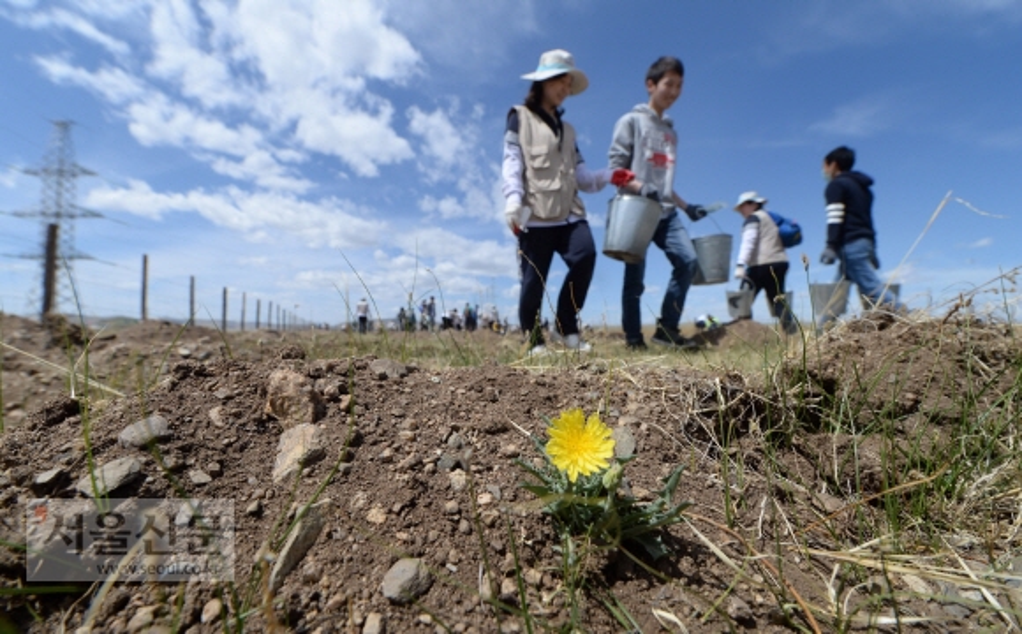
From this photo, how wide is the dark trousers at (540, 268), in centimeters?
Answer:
Approximately 39.9 cm.
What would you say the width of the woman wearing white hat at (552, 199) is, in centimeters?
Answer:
Approximately 64.7 cm.
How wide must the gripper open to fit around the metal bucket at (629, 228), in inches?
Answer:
Approximately 11.2 in.
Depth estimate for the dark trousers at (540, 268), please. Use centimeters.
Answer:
Approximately 315.4 cm.
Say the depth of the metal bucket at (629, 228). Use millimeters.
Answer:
Approximately 3419 mm.
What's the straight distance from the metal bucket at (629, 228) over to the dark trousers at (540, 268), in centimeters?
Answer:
Approximately 65.6 cm.
